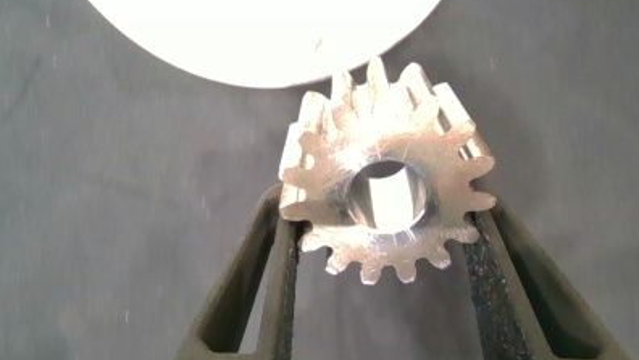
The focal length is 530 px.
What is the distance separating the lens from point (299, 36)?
17.4 centimetres

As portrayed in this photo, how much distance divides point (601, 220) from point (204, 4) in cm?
17.1

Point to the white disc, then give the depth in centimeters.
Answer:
(263, 5), 17.1 centimeters

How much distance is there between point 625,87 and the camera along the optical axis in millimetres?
191

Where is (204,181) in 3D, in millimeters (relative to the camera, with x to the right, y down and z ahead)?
(-42, 1, 195)

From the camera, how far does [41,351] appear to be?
215 millimetres

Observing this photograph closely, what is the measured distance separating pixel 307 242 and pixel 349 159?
21 mm

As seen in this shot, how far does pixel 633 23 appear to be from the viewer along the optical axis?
18.4 centimetres

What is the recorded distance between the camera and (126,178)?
0.634 feet

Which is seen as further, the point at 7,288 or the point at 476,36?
the point at 7,288

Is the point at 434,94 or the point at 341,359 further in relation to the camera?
the point at 341,359

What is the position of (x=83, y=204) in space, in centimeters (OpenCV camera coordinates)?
(-8.7, 0.9, 19.6)

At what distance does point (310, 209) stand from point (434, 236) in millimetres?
27

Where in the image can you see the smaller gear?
(381, 189)

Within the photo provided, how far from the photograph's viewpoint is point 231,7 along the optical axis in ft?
0.559

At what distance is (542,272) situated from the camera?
0.091 meters

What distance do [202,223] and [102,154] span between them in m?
0.043

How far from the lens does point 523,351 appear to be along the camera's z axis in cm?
7.9

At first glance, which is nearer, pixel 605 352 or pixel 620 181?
pixel 605 352
